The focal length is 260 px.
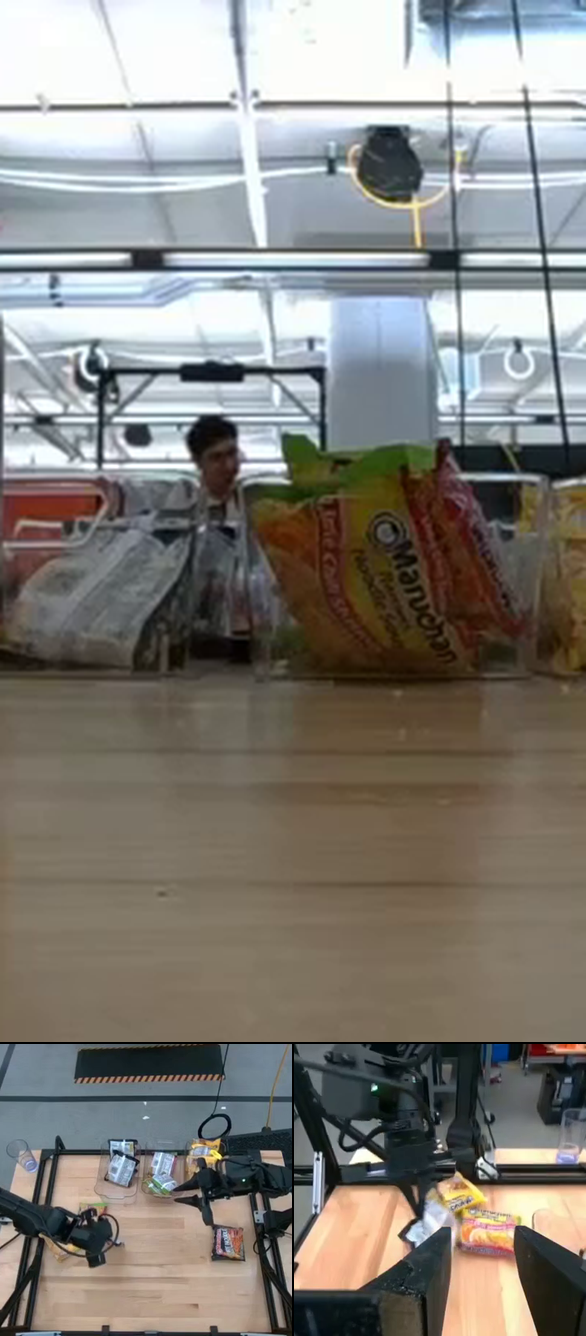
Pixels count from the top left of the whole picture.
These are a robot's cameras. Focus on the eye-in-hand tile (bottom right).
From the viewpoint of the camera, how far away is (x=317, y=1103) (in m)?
0.58

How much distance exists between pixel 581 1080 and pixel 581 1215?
2.44 metres

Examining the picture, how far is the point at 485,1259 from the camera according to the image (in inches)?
20.28

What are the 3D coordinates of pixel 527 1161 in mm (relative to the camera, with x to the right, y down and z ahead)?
(264, -86, 769)

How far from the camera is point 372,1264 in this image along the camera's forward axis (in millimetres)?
525

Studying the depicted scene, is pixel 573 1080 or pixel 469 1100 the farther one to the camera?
pixel 573 1080

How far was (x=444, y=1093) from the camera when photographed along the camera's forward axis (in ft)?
10.78

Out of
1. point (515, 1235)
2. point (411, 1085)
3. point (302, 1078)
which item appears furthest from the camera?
point (302, 1078)

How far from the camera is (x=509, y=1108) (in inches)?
121.14

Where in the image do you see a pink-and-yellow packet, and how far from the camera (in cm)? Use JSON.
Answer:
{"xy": [489, 1230], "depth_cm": 53.2}

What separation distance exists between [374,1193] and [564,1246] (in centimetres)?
47.3

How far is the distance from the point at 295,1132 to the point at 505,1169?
263.4cm

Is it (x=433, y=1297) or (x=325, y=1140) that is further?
(x=325, y=1140)

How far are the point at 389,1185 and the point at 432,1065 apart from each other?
7.660 ft

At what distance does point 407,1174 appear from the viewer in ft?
1.16

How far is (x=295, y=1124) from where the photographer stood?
2.86 m

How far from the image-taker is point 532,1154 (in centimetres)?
80.0

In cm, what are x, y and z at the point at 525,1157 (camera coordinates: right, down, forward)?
(26.2, -9.8, 78.6)
